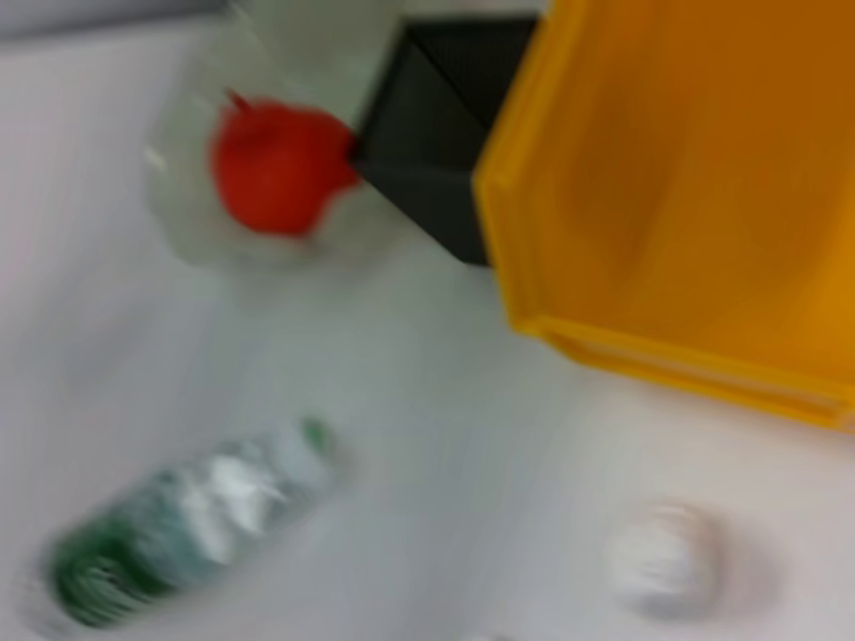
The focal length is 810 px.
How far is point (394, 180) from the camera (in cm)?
33.7
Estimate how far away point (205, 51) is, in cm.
52.9
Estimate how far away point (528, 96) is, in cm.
29.1
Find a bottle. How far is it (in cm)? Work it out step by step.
Pixel: (194, 520)
Opposite edges: (148, 480), (211, 578)
Size in pixels = √((211 − 148)² + (578 − 480)²) = 117 px
Physical size ≈ 5.9 cm
Depth = focal length × physical size / size in pixels = 810 × 5.9 / 117 = 40.8 cm
